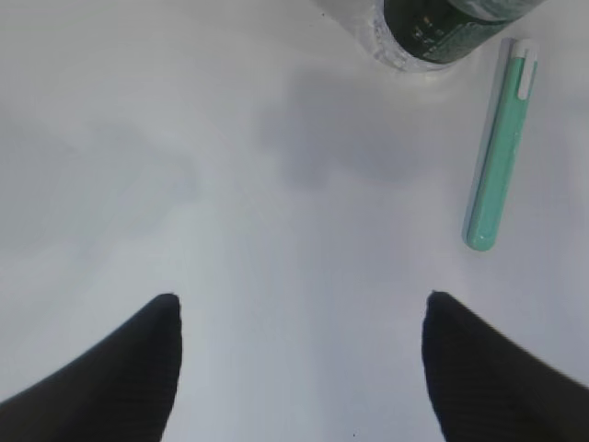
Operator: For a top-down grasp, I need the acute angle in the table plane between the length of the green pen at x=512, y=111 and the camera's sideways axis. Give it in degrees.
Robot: Roughly 77°.
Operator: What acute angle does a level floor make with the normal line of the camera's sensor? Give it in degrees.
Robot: Roughly 83°.
